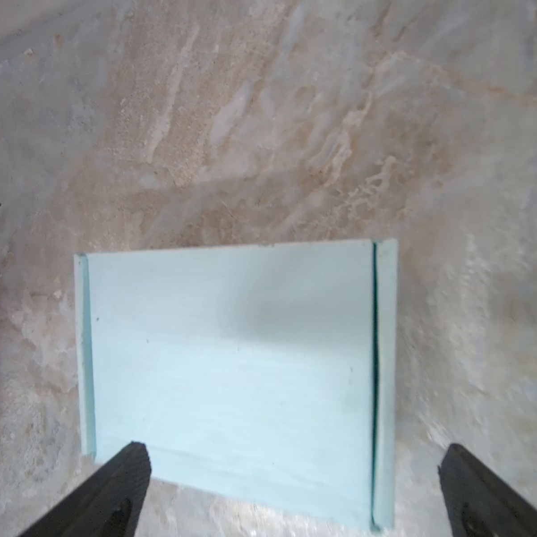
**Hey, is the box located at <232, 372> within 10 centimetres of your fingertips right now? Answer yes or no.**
Yes.

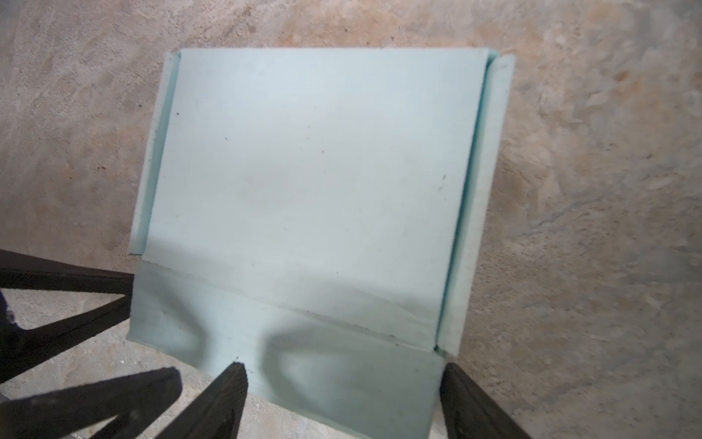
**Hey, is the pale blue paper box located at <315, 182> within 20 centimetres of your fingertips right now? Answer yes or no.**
Yes.

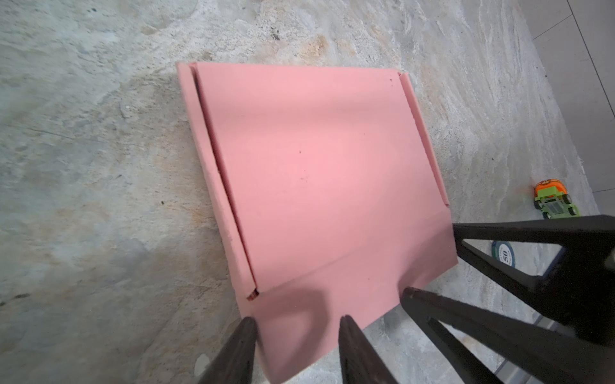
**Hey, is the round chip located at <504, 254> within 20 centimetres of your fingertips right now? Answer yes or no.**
No.

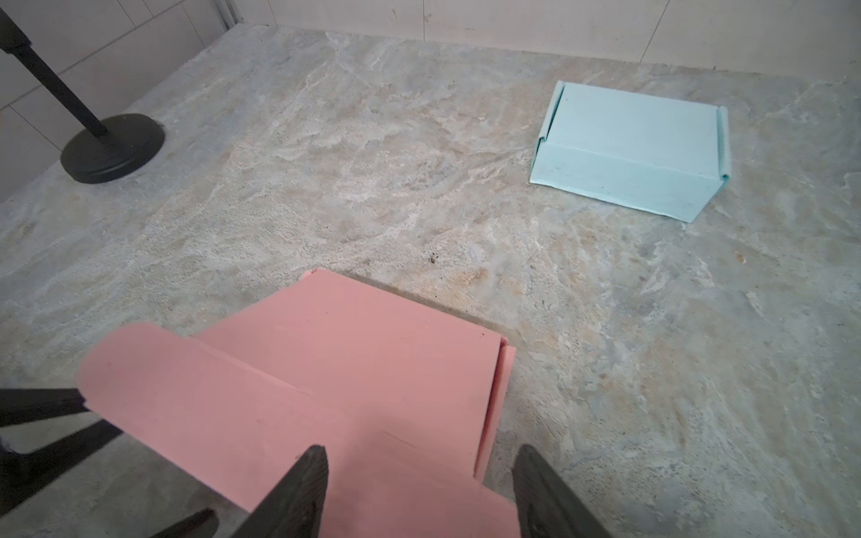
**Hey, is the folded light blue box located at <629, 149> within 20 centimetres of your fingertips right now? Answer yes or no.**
No.

